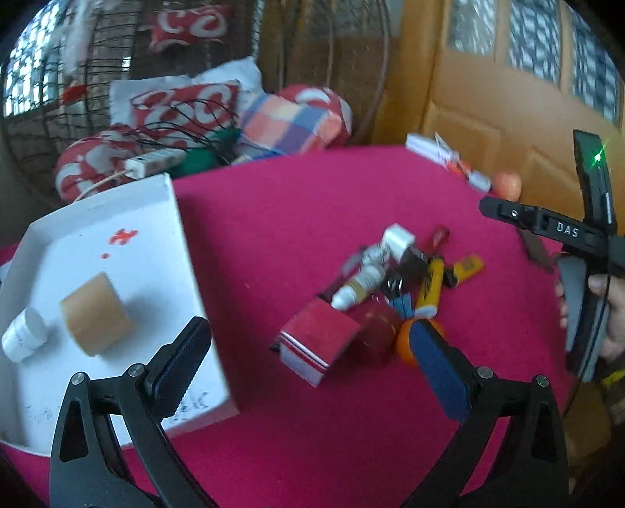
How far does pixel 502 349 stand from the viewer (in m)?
0.17

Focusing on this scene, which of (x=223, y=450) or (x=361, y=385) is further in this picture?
(x=361, y=385)

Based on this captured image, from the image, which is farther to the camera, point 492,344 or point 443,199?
point 443,199

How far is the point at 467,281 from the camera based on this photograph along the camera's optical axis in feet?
0.77

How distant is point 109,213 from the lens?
244 mm

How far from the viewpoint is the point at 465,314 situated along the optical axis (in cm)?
20.0

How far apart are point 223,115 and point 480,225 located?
766mm

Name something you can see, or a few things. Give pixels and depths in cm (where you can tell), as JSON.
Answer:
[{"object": "white plug", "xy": [399, 240], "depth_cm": 23.5}, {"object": "red-and-white carton", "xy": [318, 344], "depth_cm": 12.2}, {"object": "small dropper bottle", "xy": [358, 289], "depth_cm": 19.3}, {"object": "white box", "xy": [184, 250], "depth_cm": 17.3}, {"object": "dark red cylinder", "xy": [377, 330], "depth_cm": 15.4}, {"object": "orange", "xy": [404, 344]}]

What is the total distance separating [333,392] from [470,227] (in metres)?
0.33

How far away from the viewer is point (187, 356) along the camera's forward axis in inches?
3.14

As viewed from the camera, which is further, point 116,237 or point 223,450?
point 116,237

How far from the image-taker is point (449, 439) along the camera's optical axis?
112 millimetres

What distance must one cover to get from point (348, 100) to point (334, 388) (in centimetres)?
70.1

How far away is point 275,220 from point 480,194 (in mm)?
473

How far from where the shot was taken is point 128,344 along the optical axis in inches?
5.52

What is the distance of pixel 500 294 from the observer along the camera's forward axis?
0.22 meters

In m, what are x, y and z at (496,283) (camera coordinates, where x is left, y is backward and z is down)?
(-0.238, -0.236, 0.034)

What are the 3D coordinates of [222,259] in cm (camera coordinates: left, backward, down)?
(8.4, -22.5, 0.3)
